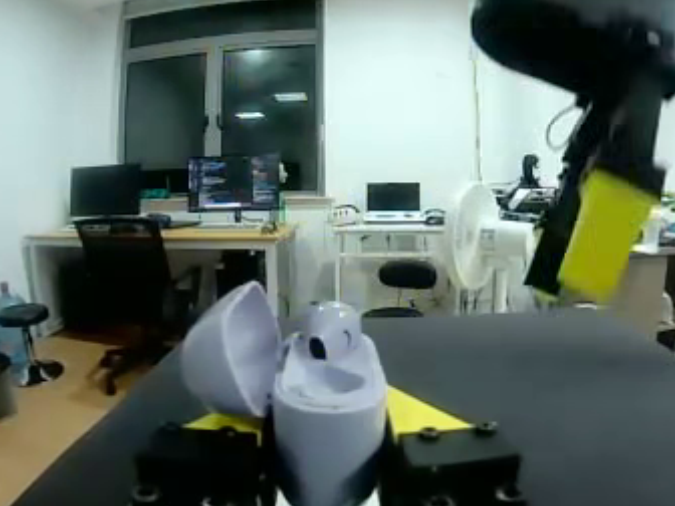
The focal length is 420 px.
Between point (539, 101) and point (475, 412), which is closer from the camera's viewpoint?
point (475, 412)

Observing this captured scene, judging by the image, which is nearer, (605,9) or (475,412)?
(605,9)

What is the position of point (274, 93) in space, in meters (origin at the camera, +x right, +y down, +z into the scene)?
(-0.453, -1.146, 2.867)

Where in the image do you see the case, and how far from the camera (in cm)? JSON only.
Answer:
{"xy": [326, 420], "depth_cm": 8.2}

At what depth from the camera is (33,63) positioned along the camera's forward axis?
79.67 inches

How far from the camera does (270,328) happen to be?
10.7 cm

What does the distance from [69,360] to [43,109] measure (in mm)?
1646

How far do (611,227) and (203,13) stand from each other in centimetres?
341.7

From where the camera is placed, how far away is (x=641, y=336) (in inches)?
20.02

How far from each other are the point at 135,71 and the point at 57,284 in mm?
1785

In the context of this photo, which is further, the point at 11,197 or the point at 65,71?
the point at 65,71

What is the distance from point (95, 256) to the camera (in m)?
1.725

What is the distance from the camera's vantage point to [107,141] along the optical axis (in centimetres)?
293.3

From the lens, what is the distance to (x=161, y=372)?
1.526ft

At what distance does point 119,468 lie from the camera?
0.902ft

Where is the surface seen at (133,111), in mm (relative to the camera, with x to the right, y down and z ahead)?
(-1634, -1121, 2971)

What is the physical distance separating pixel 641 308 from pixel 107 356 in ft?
8.440

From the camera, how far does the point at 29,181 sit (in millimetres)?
2152
